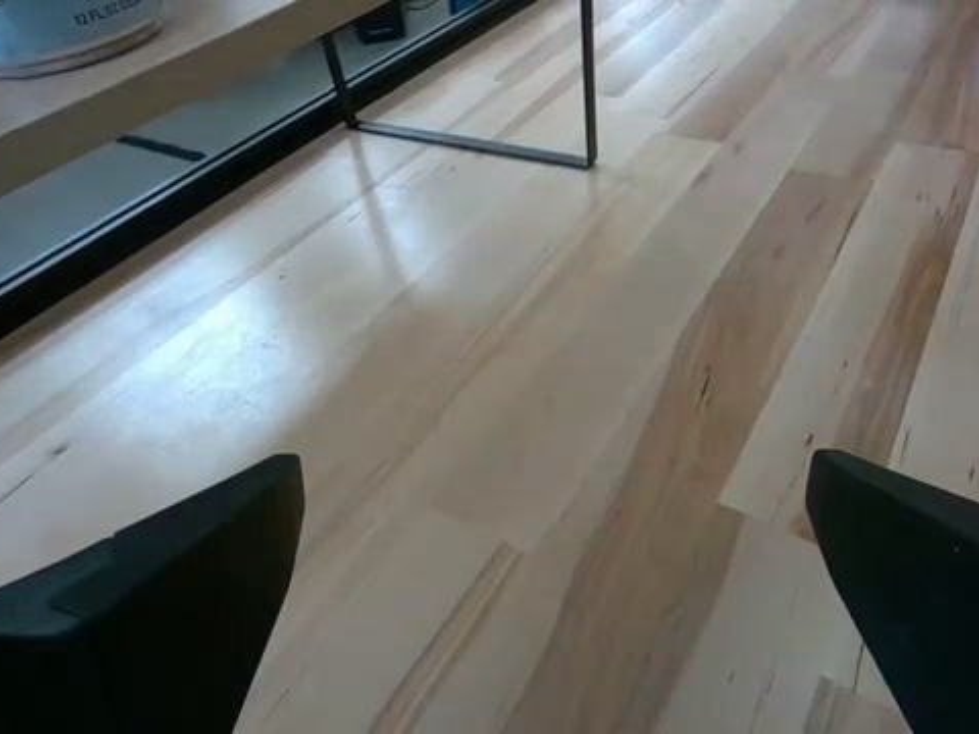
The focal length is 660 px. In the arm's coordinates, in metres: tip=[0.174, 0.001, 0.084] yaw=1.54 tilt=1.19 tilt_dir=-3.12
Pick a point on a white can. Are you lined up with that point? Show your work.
White can: pixel (31, 37)
Spot straight below the gripper: (578, 724)
Offset right in the image ≈ -0.127 m
Offset up in the image ≈ 0.116 m
Image right, in the arm's axes = (cos(yaw), sin(yaw)) = (cos(1.54), sin(1.54)) = (0.031, 1.000)
Image up, in the arm's axes = (-sin(yaw), cos(yaw)) = (-1.000, 0.031)
Move = offset right × image right + offset up × image up = -0.127 × (0.031, 1.000) + 0.116 × (-1.000, 0.031) = (-0.120, -0.123) m
Goal = tip + move = (0.174, 0.001) + (-0.120, -0.123) = (0.054, -0.122) m
Distance to move = √((-0.120)² + (-0.123)²) = 0.172 m
Lined up (within 0.02 m)? 0.172 ≥ 0.02, so no
